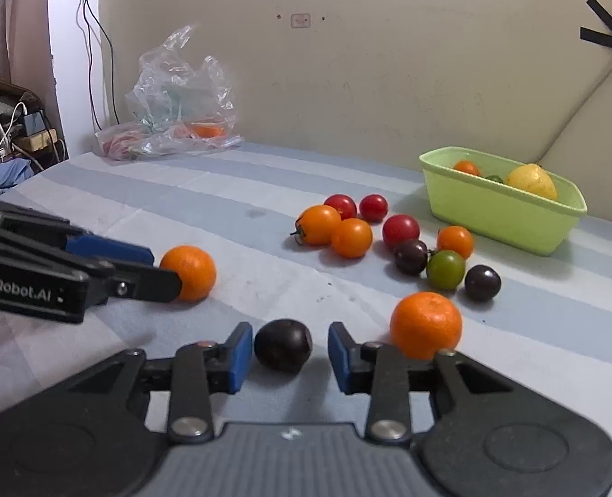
Locate a dark plum and estimate the distance from the camera (centimetres). 283,344, 14 cm
Need depth of point 469,26 from the camera. I need it in centimetres. Roughly is fine. Leave out the unit. 35
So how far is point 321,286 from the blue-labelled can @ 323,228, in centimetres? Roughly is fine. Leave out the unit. Not in this picture.
camera to point 54,292 longer than camera to point 230,108? (Y/N) N.
